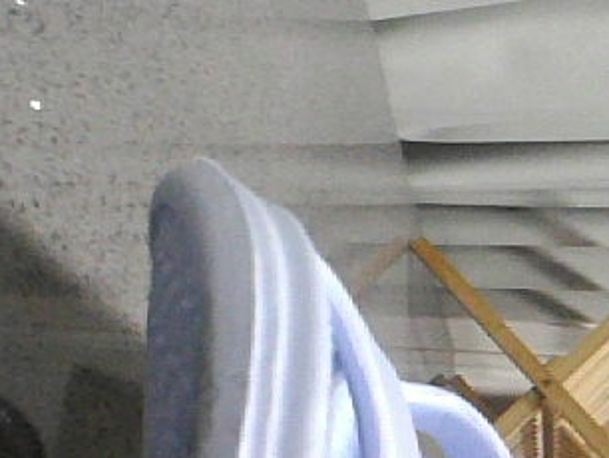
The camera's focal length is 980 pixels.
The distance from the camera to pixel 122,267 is 12.7 in.
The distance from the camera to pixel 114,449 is 12.5 in.
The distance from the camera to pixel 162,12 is 13.9 in.
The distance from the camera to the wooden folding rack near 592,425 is 35.6 in.
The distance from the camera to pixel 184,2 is 14.7 in.
